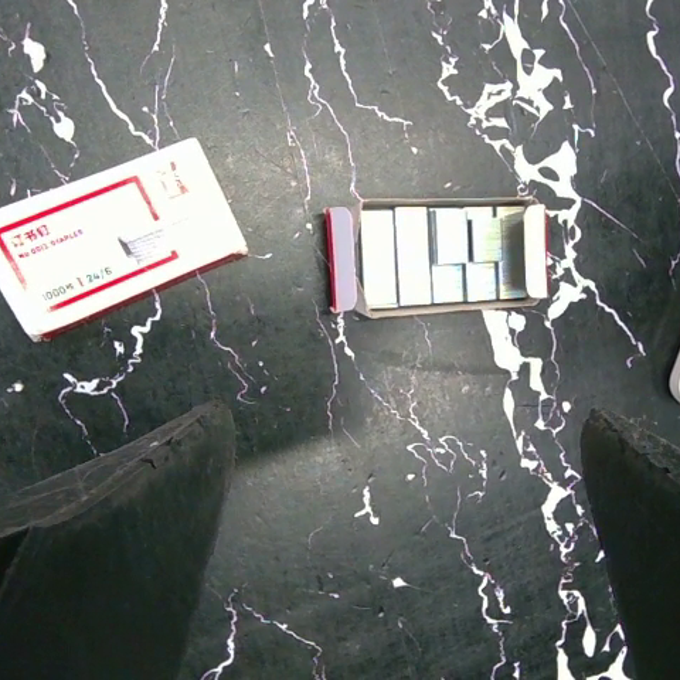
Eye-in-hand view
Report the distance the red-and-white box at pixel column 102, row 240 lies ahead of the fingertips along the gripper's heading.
0.057 m

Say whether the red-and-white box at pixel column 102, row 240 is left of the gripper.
Yes

